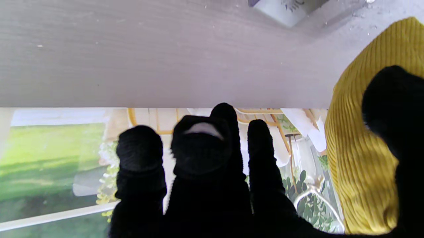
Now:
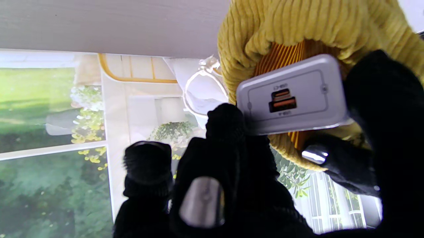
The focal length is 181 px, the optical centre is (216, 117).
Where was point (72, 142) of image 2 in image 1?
[97, 203]
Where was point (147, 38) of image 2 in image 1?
[177, 97]
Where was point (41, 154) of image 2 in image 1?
[66, 218]
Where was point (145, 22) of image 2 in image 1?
[179, 87]
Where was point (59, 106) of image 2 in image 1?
[87, 164]
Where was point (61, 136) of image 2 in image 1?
[87, 196]
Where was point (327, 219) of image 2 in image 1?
out of view
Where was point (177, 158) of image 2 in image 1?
hidden
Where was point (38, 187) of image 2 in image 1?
out of view
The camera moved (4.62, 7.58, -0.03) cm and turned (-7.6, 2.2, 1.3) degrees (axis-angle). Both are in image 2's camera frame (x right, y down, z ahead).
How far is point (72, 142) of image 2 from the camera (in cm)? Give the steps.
Same point in image 1: (97, 203)
Lens distortion: small
Without the rotation = (97, 203) rotated by (7.6, -2.2, -1.3) degrees = (95, 180)
Shift in y = 180 - 142 = 38 px
Pixels from centre = 180 - 117 = 63 px
Depth = (focal length * move down - pixels from centre * move ahead) / shift = (181 * 7.58 - 63 * (-0.03)) / 38 = (1371.98 - (-1.89)) / 38 = 1373.87 / 38 = 36.2 cm
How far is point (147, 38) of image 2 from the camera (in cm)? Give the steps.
Same point in image 1: (177, 97)
Lens distortion: small
Without the rotation = (177, 97) rotated by (7.6, -2.2, -1.3) degrees = (168, 73)
Shift in y = 73 - 38 = 35 px
Pixels from centre = 73 - 117 = -44 px
Depth = (focal length * move down - pixels from centre * move ahead) / shift = (181 * 7.58 - (-44) * (-0.03)) / 35 = (1371.98 - 1.32) / 35 = 1370.66 / 35 = 39.2 cm
